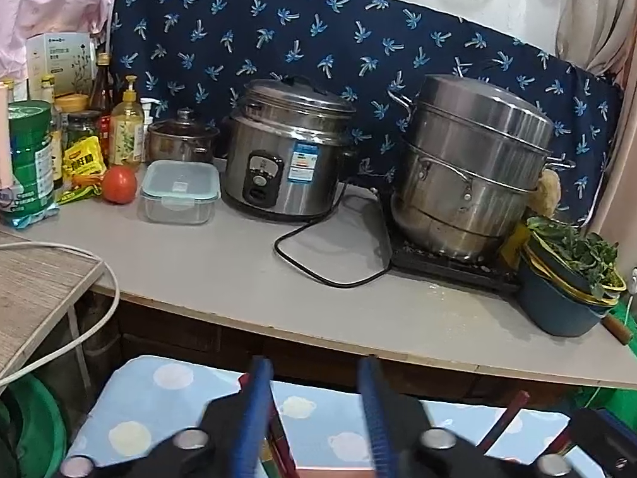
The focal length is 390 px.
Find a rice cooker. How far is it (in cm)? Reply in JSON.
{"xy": [290, 146], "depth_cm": 69.0}
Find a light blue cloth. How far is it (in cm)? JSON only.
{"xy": [153, 379], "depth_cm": 43.1}
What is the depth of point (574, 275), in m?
0.562
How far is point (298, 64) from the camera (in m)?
0.877
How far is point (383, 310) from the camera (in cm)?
59.5
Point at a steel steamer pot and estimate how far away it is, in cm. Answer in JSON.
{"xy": [476, 155], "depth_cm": 59.7}
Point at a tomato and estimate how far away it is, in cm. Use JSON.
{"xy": [118, 180], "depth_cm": 68.2}
